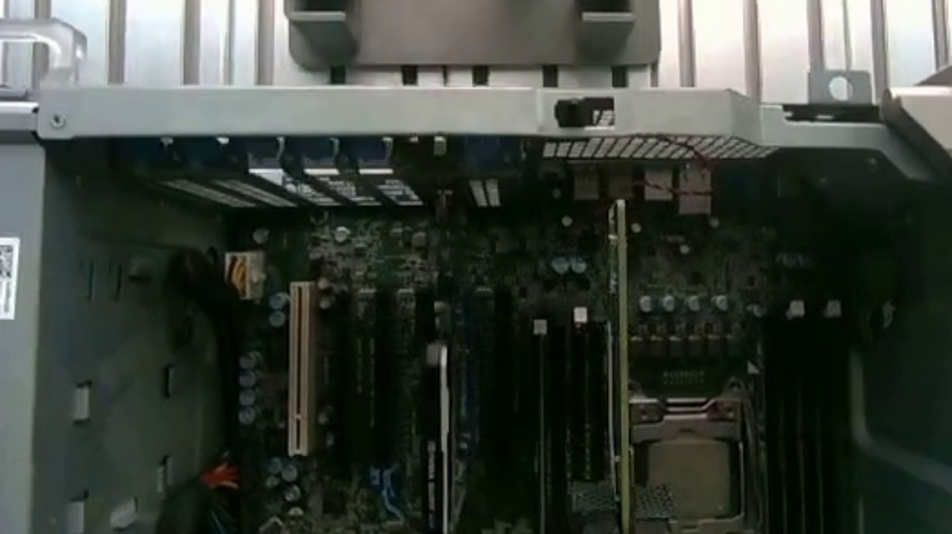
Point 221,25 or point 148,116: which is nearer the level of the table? point 221,25
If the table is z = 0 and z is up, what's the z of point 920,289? 87 millimeters
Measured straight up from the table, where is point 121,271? 113 millimeters
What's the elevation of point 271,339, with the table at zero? 16 millimeters
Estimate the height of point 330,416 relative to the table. 19 millimeters
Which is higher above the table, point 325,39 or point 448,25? point 325,39
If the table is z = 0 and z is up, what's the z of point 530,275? 16 millimeters
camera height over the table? 399 millimeters
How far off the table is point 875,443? 37 millimeters
